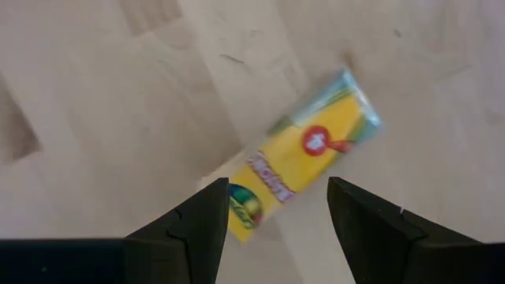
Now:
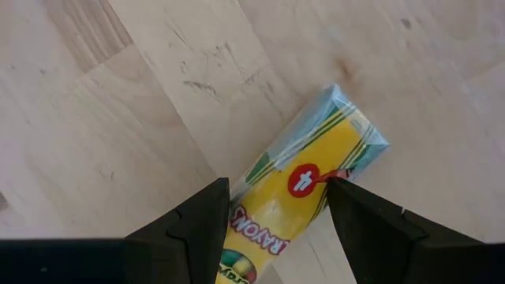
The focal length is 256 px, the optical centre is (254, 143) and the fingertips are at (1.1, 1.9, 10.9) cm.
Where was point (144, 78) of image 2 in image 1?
[186, 48]
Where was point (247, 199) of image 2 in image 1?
[263, 150]
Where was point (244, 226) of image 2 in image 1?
[260, 168]
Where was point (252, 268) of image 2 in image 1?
[259, 210]
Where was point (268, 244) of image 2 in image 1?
[277, 190]
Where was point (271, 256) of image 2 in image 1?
[277, 202]
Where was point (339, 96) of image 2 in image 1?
[347, 75]
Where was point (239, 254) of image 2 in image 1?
[251, 193]
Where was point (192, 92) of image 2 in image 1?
[226, 64]
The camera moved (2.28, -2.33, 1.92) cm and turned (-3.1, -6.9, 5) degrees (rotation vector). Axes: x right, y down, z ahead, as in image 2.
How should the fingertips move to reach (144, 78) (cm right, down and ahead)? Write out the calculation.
Same point in image 1: (186, 48)
Lens distortion: small
Without the rotation = (186, 48) rotated by (3.1, 6.9, -5) degrees = (209, 40)
Shift in x = 209 - 144 = 65 px
Pixels from centre = 209 - 254 = -45 px
Depth = (focal length * move right - pixels from centre * move ahead) / shift = (256 * 2.28 - (-45) * 1.92) / 65 = (583.68 - (-86.4)) / 65 = 670.08 / 65 = 10.3 cm
Right of the camera = (x - centre x) * depth / focal length = (144 - 254) * 10.3 / 256 = -4.4 cm
Down from the camera = (y - centre y) * depth / focal length = (78 - 143) * 10.3 / 256 = -2.6 cm
Offset = (right, down, depth) - fingertips = (-4.4, -2.6, 10.3) - (1.1, 1.9, 10.9) = (-5.5, -4.5, -0.6) cm
Would the fingertips close on that exact spot? no
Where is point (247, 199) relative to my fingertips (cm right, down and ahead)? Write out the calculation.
Same point in image 1: (263, 150)
Lens distortion: small
Without the rotation = (263, 150) rotated by (3.1, 6.9, -5) degrees = (294, 134)
Shift in y = 134 - 199 = -65 px
Pixels from centre = 134 - 143 = -9 px
Depth = (focal length * move down - pixels from centre * move ahead) / shift = (256 * (-2.33) - (-9) * 1.92) / (-65) = (-596.48 - (-17.28)) / (-65) = -579.2 / (-65) = 8.9 cm
Right of the camera = (x - centre x) * depth / focal length = (247 - 254) * 8.9 / 256 = -0.2 cm
Down from the camera = (y - centre y) * depth / focal length = (199 - 143) * 8.9 / 256 = 1.9 cm
Offset = (right, down, depth) - fingertips = (-0.2, 1.9, 8.9) - (1.1, 1.9, 10.9) = (-1.3, 0.0, -2.0) cm
Would the fingertips close on that exact spot? yes
